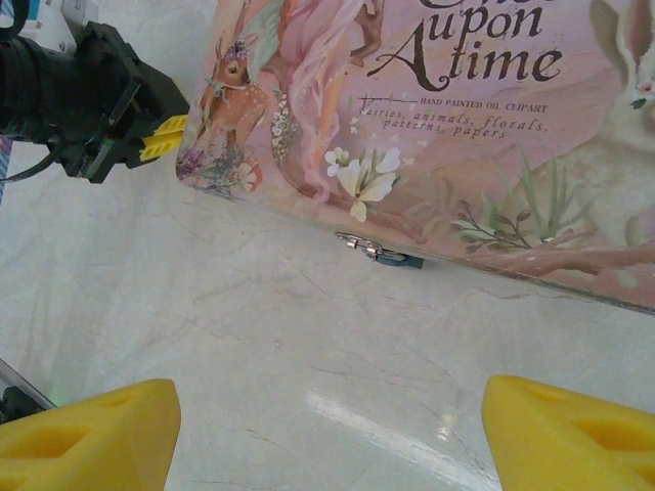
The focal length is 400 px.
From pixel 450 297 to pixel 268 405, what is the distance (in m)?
0.152

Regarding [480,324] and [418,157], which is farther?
[480,324]

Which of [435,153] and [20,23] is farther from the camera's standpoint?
[20,23]

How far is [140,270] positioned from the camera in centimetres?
37.9

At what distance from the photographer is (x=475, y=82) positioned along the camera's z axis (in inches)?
5.85

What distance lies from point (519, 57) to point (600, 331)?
0.134 metres

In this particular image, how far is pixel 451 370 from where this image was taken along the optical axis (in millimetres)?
224

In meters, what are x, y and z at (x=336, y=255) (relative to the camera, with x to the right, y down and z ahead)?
(0.009, 0.006, 0.270)

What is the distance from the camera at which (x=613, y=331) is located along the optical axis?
0.188m

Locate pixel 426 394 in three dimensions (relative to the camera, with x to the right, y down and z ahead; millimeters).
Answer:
(60, 85, 231)

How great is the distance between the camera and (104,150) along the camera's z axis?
277 millimetres

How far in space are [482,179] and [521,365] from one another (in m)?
0.115

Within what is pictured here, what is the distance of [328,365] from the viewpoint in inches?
10.45

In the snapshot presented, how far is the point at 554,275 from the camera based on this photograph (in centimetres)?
12.9

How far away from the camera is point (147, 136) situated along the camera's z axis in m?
0.296

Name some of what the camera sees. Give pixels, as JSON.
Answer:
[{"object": "padlock", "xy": [395, 259]}]

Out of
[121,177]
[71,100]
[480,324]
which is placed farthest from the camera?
[121,177]

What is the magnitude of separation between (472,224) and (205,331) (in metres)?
0.249
